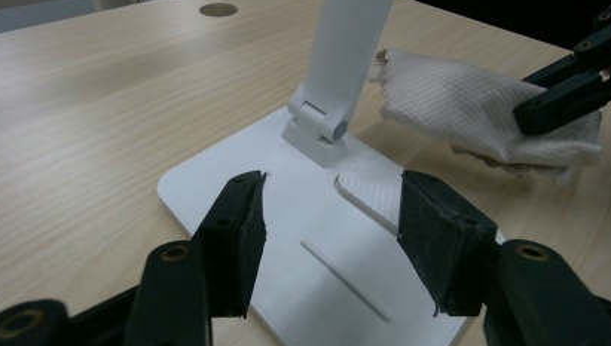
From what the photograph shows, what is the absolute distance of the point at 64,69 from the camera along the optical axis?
0.297 metres

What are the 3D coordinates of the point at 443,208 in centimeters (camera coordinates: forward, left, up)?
(7.7, -3.3, -0.9)

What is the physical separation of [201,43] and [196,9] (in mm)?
105

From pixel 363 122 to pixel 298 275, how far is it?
152 millimetres

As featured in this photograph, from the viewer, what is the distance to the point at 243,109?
0.883 feet

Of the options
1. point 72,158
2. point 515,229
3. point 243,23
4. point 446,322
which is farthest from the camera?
point 243,23

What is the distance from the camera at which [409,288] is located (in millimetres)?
152

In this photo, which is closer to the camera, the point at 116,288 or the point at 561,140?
the point at 116,288

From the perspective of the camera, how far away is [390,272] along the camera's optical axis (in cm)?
15.7

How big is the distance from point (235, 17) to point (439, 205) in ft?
1.331

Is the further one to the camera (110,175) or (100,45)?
(100,45)

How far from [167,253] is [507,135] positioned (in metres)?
0.194

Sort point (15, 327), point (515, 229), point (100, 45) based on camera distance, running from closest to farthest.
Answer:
point (15, 327)
point (515, 229)
point (100, 45)

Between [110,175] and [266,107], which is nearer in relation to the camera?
[110,175]

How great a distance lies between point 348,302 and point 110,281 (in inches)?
4.66

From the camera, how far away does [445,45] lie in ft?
1.243

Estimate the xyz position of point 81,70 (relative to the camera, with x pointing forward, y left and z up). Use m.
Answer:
(0.298, 0.209, 0.095)

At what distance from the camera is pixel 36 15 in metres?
1.820

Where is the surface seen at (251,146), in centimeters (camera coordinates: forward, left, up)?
(21.3, 3.5, 1.8)

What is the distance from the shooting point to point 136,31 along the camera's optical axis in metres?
0.361

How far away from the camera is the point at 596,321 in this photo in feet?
0.160

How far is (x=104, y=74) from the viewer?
0.967ft

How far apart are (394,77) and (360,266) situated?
0.110 meters
